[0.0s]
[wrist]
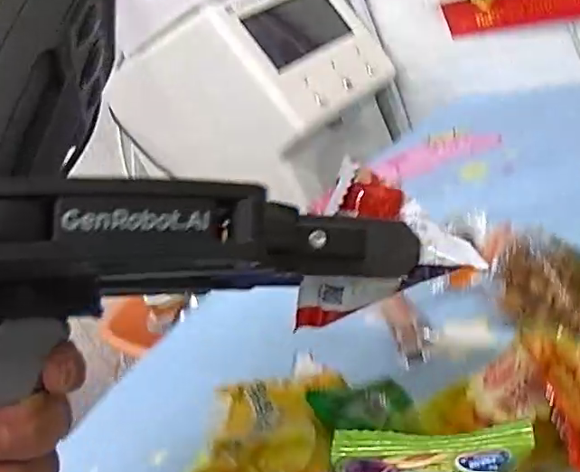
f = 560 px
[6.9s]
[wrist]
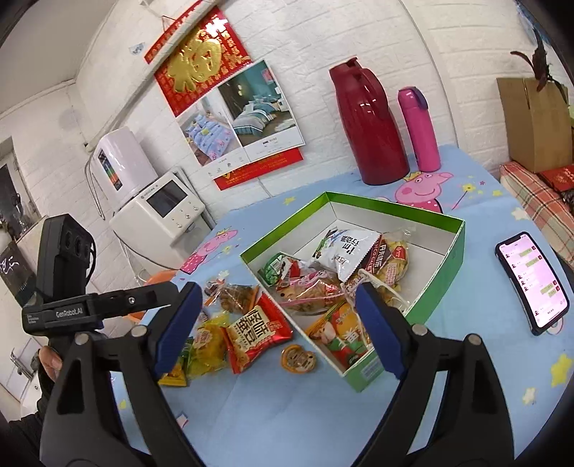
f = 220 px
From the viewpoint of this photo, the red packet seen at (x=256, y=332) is 28.0 cm away.
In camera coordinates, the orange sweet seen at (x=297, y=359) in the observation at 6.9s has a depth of 23.4 cm.
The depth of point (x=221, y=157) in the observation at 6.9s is 76.0 cm.
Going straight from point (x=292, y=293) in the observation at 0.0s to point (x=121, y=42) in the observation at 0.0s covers 68.5 cm.
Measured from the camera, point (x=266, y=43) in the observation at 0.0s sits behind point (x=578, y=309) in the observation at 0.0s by 49.1 cm.
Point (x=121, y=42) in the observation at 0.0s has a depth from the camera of 93.0 cm.
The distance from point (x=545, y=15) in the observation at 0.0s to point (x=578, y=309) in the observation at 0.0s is 54.4 cm.
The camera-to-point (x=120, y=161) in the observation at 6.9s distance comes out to 68.4 cm.
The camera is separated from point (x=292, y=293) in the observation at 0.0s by 47.1 cm.
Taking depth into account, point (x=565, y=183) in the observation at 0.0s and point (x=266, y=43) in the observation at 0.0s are 47.4 cm apart.
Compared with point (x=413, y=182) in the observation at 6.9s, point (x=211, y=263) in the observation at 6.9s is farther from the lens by 16.8 cm.
